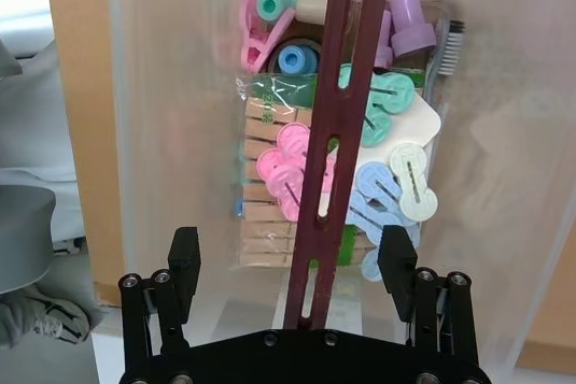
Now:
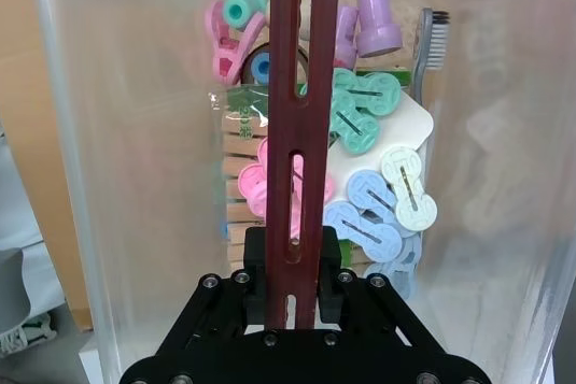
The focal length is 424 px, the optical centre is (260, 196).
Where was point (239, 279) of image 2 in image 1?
moved
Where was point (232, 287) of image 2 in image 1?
moved
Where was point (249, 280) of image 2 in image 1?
moved
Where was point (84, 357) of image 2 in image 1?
[96, 339]
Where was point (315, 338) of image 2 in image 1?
on the gripper
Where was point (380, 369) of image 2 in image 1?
on the gripper
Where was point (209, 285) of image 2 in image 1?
moved
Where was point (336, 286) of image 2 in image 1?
moved
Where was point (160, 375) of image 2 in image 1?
on the gripper
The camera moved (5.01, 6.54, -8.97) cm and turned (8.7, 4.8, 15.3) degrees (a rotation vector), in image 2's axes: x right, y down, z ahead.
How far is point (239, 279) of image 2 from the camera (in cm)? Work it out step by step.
Match in image 1: it moved, so can't triangulate
Estimated depth ≈ 15.4 cm
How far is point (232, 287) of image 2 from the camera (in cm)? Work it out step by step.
Match in image 1: it moved, so can't triangulate
Estimated depth ≈ 15.1 cm
